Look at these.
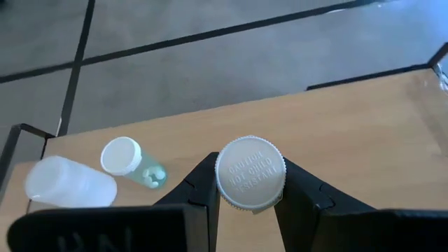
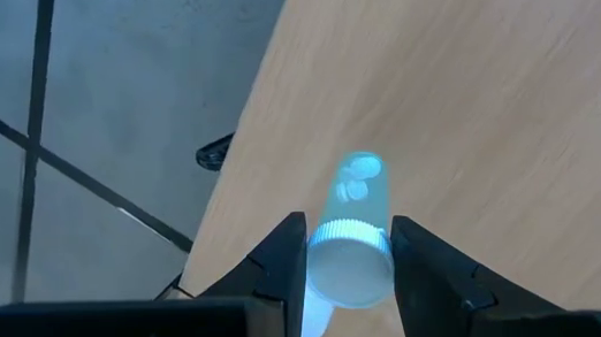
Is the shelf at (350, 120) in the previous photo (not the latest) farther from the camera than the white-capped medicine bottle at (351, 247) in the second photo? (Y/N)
Y
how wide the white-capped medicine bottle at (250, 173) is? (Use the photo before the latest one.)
26 millimeters
